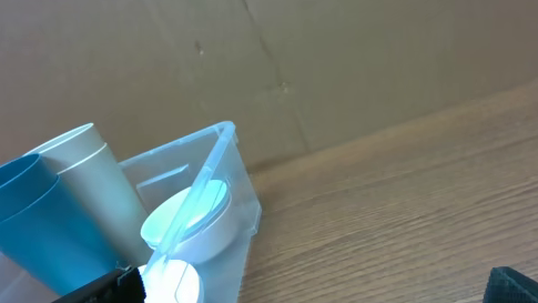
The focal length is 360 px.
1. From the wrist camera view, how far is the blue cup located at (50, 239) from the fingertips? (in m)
0.405 metres
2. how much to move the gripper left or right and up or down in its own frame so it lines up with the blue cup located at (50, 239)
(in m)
left: 0.281 metres, down: 0.169 metres
